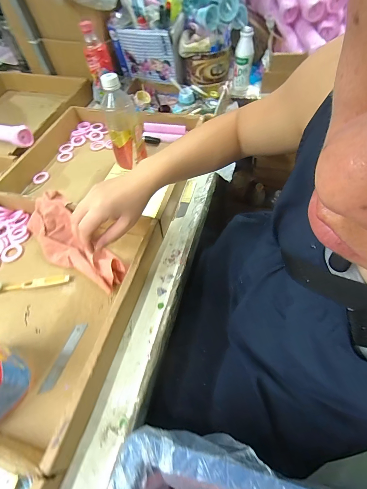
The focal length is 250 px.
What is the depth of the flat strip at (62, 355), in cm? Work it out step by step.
Edge pixels: (83, 323), (43, 393)
Real size ≈ 11.6 cm
Apparent size = √((83 − 43)² + (393 − 323)²) = 81 px
Depth = focal length × real size ÷ apparent size = 250 × 11.6 ÷ 81 = 35.8 cm
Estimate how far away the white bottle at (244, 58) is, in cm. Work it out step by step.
Edge pixels: (246, 25), (241, 92)
Real size ≈ 19.2 cm
Apparent size = √((246 − 241)² + (92 − 25)²) = 67 px
Depth = focal length × real size ÷ apparent size = 250 × 19.2 ÷ 67 = 71.6 cm
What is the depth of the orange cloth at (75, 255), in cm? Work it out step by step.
Edge pixels: (34, 203), (113, 290)
Real size ≈ 20.8 cm
Apparent size = √((113 − 34)² + (290 − 203)²) = 118 px
Depth = focal length × real size ÷ apparent size = 250 × 20.8 ÷ 118 = 44.1 cm
